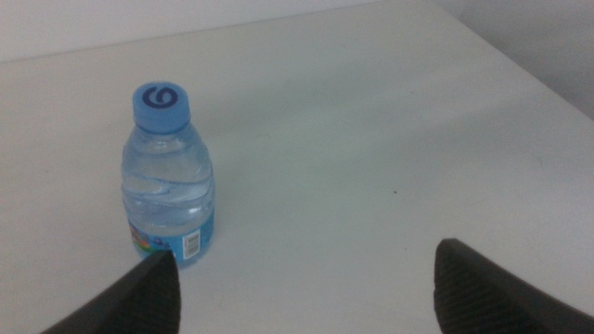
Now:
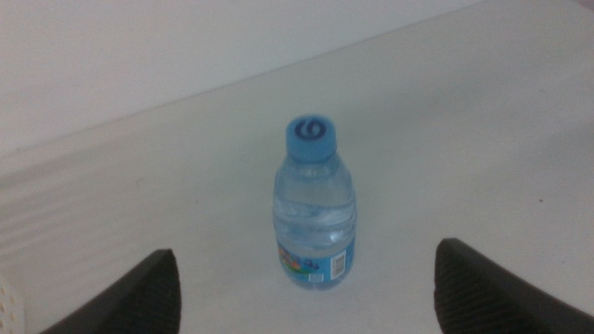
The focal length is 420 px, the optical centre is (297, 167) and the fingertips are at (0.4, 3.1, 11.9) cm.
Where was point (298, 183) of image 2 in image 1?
[147, 156]
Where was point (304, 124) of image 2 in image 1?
[154, 92]
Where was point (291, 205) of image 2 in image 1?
[140, 179]
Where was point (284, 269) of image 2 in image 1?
[135, 248]
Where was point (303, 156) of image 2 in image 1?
[152, 126]
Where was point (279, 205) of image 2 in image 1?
[127, 179]
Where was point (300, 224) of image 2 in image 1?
[149, 200]
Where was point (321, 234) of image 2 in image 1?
[172, 211]
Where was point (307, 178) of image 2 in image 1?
[157, 150]
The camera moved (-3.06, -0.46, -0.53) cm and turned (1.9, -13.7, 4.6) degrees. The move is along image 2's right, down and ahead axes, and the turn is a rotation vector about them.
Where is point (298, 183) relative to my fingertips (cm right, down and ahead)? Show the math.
Match in image 1: (147, 156)
Lens distortion: small
Without the rotation = (147, 156) rotated by (-1.9, 13.7, -4.6) degrees = (253, 178)
Disparity in x = 253 - 298 = -45 px
Pixels from centre = 253 - 297 = -44 px
Depth = (focal length * move right - pixels from centre * move ahead) / disparity = (420 * (-3.06) - (-44) * (-0.53)) / (-45) = (-1285.2 - 23.32) / (-45) = -1308.52 / (-45) = 29.1 cm
Right of the camera = (x - centre x) * depth / focal length = (298 - 297) * 29.1 / 420 = 0.1 cm
Down from the camera = (y - centre y) * depth / focal length = (183 - 167) * 29.1 / 420 = 1.1 cm
From the fingertips = (right, down, depth) - fingertips = (0.1, 1.1, 29.1) - (0.4, 3.1, 11.9) = (-0.3, -2.0, 17.2) cm
Would the fingertips close on that exact spot? no
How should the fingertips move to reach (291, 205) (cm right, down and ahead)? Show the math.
Match in image 1: (140, 179)
Lens distortion: small
Without the rotation = (140, 179) rotated by (-1.9, 13.7, -4.6) degrees = (249, 200)
Disparity in x = 249 - 291 = -42 px
Pixels from centre = 249 - 297 = -48 px
Depth = (focal length * move right - pixels from centre * move ahead) / disparity = (420 * (-3.06) - (-48) * (-0.53)) / (-42) = (-1285.2 - 25.44) / (-42) = -1310.64 / (-42) = 31.2 cm
Right of the camera = (x - centre x) * depth / focal length = (291 - 297) * 31.2 / 420 = -0.4 cm
Down from the camera = (y - centre y) * depth / focal length = (205 - 167) * 31.2 / 420 = 2.8 cm
From the fingertips = (right, down, depth) - fingertips = (-0.4, 2.8, 31.2) - (0.4, 3.1, 11.9) = (-0.8, -0.3, 19.3) cm
Would the fingertips close on that exact spot? no
